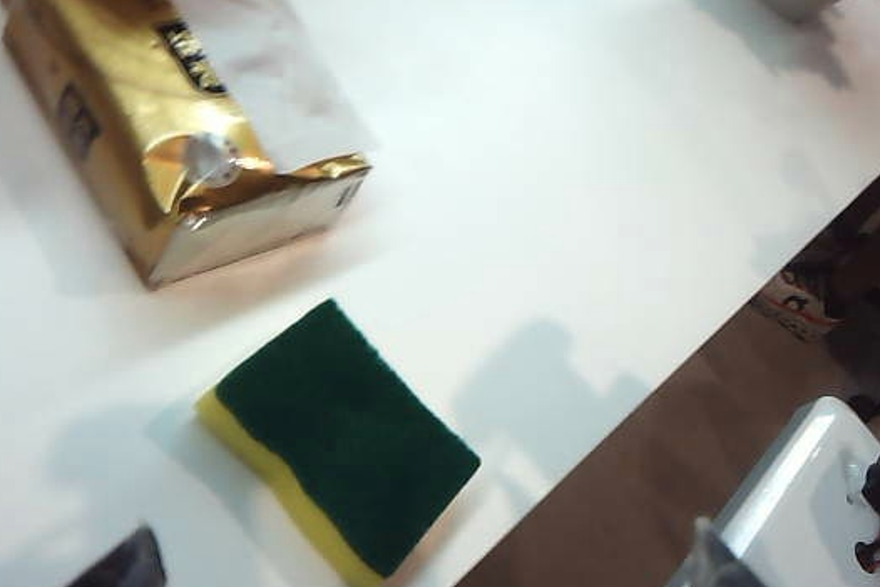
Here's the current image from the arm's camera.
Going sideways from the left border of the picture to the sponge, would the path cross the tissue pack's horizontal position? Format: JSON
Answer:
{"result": "yes"}
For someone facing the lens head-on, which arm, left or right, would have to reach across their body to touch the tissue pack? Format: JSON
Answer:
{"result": "left"}
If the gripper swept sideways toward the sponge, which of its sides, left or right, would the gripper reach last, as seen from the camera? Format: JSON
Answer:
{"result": "left"}
